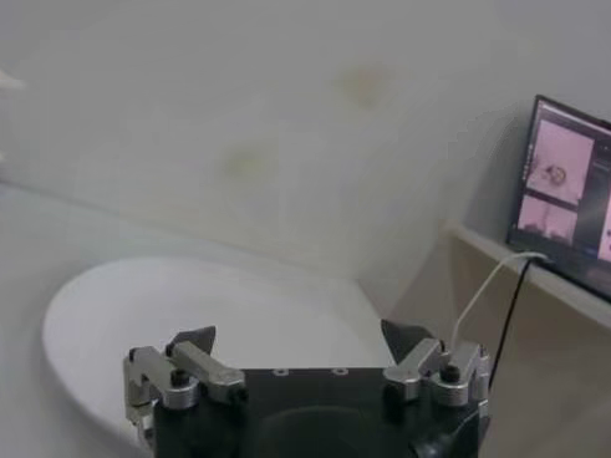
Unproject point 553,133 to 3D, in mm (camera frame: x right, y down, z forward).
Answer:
(421, -162, 724)

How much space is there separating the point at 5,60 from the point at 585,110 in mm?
974

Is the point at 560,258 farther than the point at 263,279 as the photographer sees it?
Yes

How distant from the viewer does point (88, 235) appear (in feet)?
1.768

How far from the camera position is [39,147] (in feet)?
1.971

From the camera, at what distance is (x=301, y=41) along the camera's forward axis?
651mm

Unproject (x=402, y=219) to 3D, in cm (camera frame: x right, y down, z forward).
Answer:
(17.6, -1.7, 76.5)

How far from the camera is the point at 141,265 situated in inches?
18.02

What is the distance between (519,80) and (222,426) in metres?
0.810

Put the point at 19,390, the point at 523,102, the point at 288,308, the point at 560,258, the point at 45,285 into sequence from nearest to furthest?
the point at 19,390 → the point at 45,285 → the point at 288,308 → the point at 560,258 → the point at 523,102

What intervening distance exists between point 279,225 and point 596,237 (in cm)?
54.9

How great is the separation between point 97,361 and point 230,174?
1.356ft

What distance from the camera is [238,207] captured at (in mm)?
691

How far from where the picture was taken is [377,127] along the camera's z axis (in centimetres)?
71.3

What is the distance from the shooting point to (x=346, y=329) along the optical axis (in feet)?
1.773

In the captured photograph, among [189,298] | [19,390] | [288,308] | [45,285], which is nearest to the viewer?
[19,390]

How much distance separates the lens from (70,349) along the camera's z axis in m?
0.303

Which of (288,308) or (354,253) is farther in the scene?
(354,253)

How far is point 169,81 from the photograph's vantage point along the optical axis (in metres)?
0.621

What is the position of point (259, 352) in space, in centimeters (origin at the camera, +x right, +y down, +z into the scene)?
(-4.7, 12.5, 41.4)

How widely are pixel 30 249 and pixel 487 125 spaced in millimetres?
738

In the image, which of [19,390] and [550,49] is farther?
[550,49]

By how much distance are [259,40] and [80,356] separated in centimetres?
52.1
